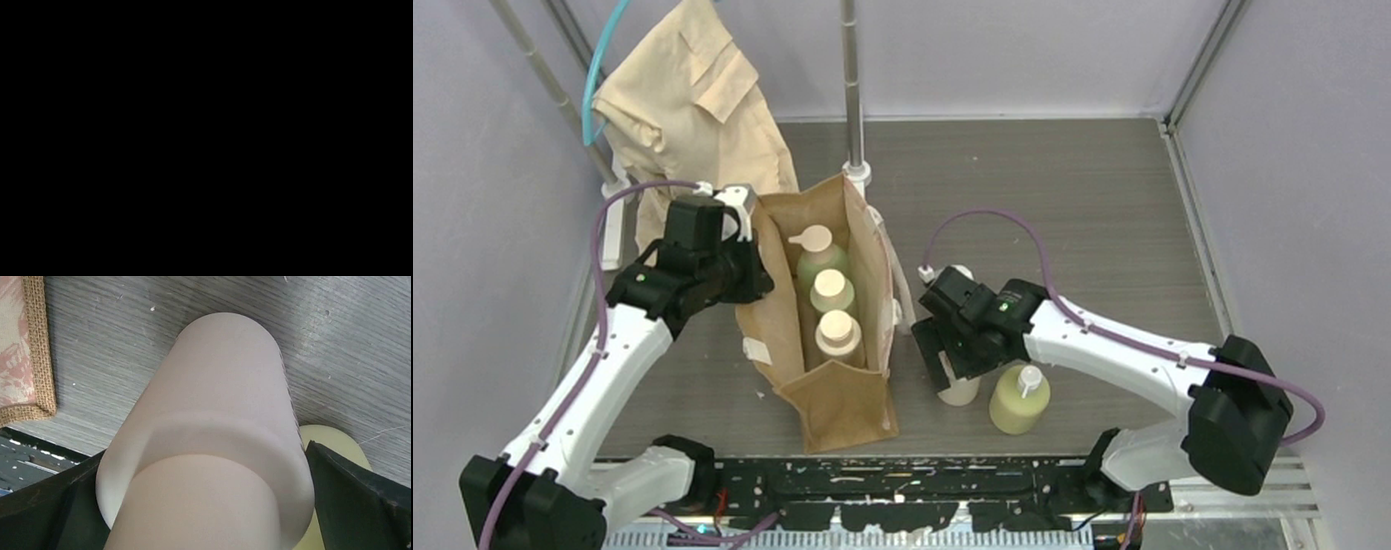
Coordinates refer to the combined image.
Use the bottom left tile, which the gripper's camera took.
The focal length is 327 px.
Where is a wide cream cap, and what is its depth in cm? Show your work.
Pixel: (212, 483)
Edges: (111, 530), (280, 530)
Span in the image = 280 - 111 = 169 px
Actual span: about 4.3 cm
Distance from the camera = focal length * actual span / span in the image = 327 * 4.3 / 169 = 8.3 cm
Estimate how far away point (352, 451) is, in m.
0.215
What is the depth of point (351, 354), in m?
0.198
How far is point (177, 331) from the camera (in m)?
0.196
